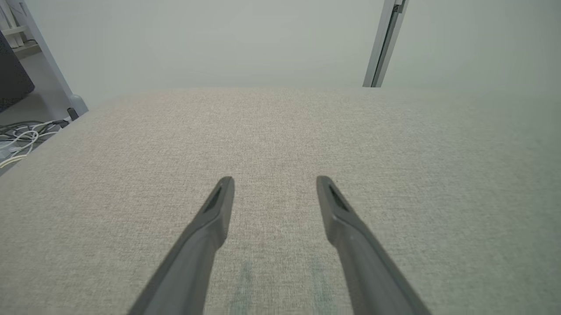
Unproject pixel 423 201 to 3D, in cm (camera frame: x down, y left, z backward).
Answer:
(2.9, -12.4, -18.4)

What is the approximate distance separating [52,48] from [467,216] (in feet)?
3.32

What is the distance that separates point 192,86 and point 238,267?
2.219 ft

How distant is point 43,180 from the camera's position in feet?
0.69

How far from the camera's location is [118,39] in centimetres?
58.9

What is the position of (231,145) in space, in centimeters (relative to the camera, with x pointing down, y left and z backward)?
(-2.5, 5.5, -24.1)

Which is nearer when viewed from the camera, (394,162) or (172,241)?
(172,241)

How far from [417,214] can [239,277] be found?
14.8 centimetres

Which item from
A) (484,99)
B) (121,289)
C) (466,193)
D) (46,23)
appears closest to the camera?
(121,289)

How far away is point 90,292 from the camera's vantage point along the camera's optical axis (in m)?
0.13

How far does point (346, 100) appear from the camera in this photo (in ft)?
1.13

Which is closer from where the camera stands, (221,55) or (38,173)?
(38,173)

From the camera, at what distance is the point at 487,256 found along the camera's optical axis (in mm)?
151

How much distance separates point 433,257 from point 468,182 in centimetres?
9.9

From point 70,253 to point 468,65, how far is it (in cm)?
98.8

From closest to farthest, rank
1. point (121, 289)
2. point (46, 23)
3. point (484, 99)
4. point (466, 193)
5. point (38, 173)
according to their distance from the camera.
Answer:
point (121, 289) → point (466, 193) → point (38, 173) → point (484, 99) → point (46, 23)

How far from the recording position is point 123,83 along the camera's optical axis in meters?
0.67

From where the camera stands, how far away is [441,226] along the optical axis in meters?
0.17

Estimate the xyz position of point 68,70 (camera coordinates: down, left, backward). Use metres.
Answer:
(-0.308, 0.664, -0.640)

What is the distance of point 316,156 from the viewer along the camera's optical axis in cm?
22.6

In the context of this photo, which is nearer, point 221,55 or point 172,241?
point 172,241

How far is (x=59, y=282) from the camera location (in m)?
0.14

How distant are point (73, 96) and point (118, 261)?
0.85 meters
